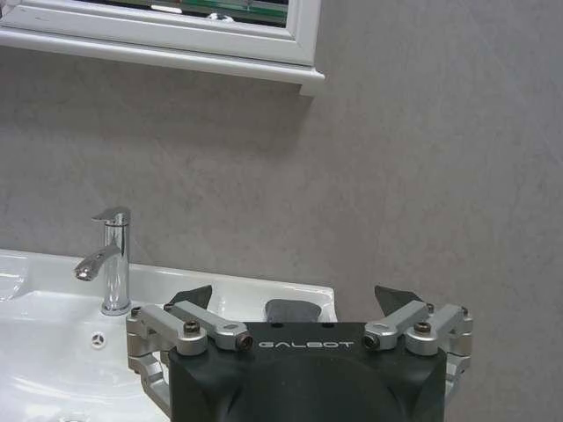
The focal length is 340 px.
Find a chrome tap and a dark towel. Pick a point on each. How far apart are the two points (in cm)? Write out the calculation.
Chrome tap: pixel (110, 258), depth ≈ 57.3 cm
Dark towel: pixel (295, 309), depth ≈ 58.3 cm
Difference in the image plane ≈ 32.4 cm
Depth difference = 58.3 − 57.3 = 1.0 cm
Straight-line distance = √(difference in the image plane² + depth difference²) = √(32.4² + 1.0²) = 32.4 cm
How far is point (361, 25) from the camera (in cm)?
59.8
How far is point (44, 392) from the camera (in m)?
0.53
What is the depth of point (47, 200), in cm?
64.4
